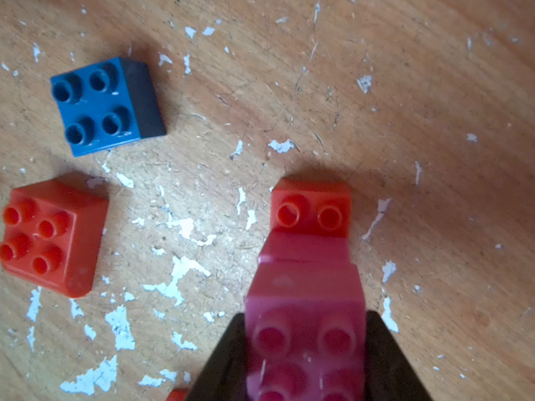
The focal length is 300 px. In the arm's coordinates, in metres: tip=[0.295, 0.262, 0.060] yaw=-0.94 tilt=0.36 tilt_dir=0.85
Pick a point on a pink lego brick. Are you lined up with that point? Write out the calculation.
Pink lego brick: pixel (305, 359)
Spot straight below the gripper: (308, 329)
Error right in the picture ~ 0.002 m
Error up in the picture ~ 0.007 m (as if seen from straight overhead; perspective puts the point's pixel below the landing spot)
Picture right, in the arm's axes = (cos(yaw), sin(yaw)) = (cos(-0.94), sin(-0.94)) = (0.590, -0.808)
Picture up, in the arm's axes = (-sin(yaw), cos(yaw)) = (0.808, 0.590)
Move = error right * picture right + error up * picture up = 0.002 * (0.590, -0.808) + 0.007 * (0.808, 0.590) = (0.007, 0.003) m
Goal = tip + move = (0.295, 0.262) + (0.007, 0.003) = (0.302, 0.265) m
Distance to move = sqrt(0.007**2 + 0.003**2) = 0.008 m
Lined up (within 0.02 m)? 0.008 < 0.02, so yes
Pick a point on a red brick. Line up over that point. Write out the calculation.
Red brick: pixel (310, 211)
Spot straight below the gripper: (308, 329)
Error right in the picture ~ -0.002 m
Error up in the picture ~ 0.028 m
Picture right, in the arm's axes = (cos(yaw), sin(yaw)) = (cos(-0.94), sin(-0.94)) = (0.590, -0.808)
Picture up, in the arm's axes = (-sin(yaw), cos(yaw)) = (0.808, 0.590)
Move = error right * picture right + error up * picture up = -0.002 * (0.590, -0.808) + 0.028 * (0.808, 0.590) = (0.021, 0.018) m
Goal = tip + move = (0.295, 0.262) + (0.021, 0.018) = (0.316, 0.280) m
Distance to move = sqrt(0.021**2 + 0.018**2) = 0.028 m
Already lined up (within 0.02 m)? 0.028 >= 0.02, so no
